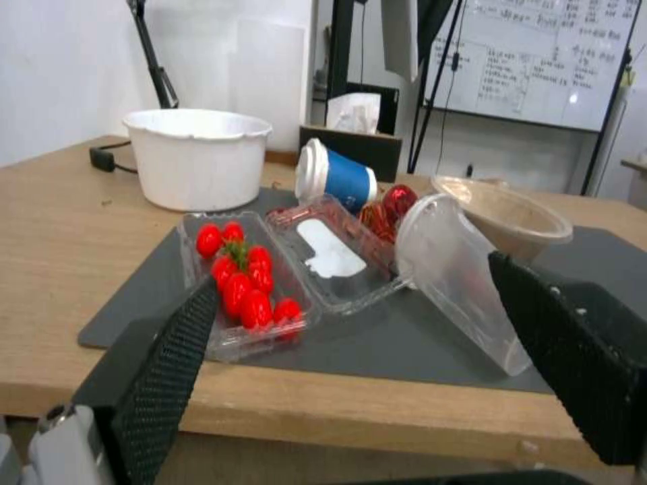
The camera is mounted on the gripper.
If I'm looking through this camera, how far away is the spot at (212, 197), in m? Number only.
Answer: 0.475
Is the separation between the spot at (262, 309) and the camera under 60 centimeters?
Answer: yes
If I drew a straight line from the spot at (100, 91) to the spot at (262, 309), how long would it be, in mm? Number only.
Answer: 773
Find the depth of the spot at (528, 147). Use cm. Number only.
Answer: 296.5
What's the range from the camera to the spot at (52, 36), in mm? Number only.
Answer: 736
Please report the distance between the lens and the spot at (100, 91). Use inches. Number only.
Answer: 30.4
